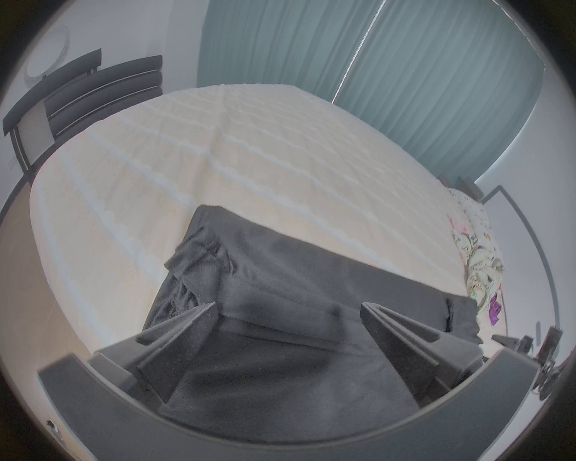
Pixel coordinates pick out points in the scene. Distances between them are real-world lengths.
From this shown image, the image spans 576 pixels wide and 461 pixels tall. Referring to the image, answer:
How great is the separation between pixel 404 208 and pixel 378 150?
1.107 feet

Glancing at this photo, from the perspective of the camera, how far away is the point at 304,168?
25.9 centimetres

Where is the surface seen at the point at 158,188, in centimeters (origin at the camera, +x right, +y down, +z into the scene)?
(-15.4, -5.1, 15.1)

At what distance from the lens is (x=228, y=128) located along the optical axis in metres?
0.26

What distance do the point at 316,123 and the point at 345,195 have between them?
13.16 inches

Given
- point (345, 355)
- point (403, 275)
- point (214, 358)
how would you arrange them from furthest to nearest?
point (403, 275)
point (345, 355)
point (214, 358)

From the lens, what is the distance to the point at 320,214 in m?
0.21

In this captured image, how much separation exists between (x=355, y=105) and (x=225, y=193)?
5.083 feet

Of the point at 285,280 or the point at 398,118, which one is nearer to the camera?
the point at 285,280

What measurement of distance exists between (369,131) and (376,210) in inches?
28.79

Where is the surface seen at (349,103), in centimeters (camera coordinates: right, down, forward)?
(54.9, -112.1, 109.4)

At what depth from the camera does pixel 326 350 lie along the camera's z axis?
0.11m

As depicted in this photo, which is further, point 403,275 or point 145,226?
point 403,275

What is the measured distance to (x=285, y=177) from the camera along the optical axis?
0.755 feet

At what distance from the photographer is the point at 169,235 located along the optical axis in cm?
13.1

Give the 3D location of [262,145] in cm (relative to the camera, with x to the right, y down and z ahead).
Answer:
(-4.5, -15.5, 26.2)

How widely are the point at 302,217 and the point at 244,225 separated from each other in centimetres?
7.7

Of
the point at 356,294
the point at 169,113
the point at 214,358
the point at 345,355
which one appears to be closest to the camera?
the point at 214,358

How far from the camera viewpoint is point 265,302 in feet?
0.37

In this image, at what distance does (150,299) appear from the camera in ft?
0.32

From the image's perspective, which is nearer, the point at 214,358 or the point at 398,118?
the point at 214,358

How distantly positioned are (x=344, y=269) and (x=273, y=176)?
0.16 meters

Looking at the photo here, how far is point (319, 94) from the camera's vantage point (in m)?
1.12
